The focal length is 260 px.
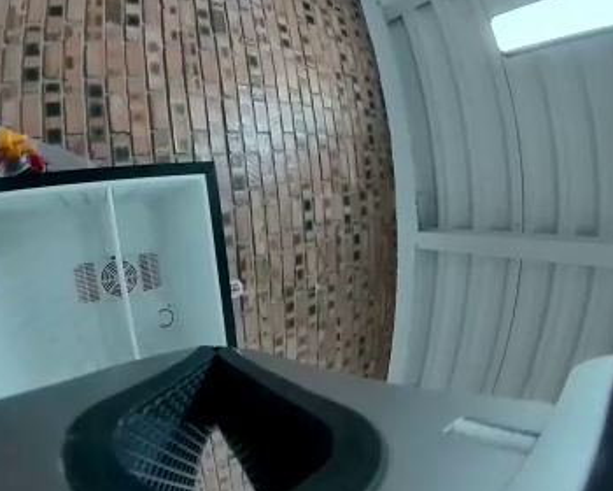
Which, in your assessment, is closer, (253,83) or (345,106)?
(253,83)

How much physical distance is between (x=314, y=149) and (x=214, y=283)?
0.79 metres

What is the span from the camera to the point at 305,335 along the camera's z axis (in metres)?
1.13

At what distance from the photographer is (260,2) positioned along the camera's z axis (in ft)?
2.66

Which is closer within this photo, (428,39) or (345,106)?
(345,106)

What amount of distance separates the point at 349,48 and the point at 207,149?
102.0 centimetres

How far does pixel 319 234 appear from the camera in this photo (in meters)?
1.11

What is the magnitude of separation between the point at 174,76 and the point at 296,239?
718 millimetres

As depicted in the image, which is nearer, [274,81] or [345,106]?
[274,81]

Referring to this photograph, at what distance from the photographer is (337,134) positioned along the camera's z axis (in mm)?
1145

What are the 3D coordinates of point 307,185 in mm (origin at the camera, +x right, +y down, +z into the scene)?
(9, -235, 1041)

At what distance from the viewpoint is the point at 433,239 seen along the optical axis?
1.68m

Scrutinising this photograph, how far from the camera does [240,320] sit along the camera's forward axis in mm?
893

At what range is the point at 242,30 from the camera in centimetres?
77.0

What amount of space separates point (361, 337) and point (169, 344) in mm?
1090

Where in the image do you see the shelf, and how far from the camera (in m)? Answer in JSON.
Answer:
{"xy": [118, 281], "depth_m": 0.475}

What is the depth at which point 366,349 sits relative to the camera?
1.50 metres

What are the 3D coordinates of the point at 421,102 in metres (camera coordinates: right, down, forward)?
(0.860, -0.959, 1.761)
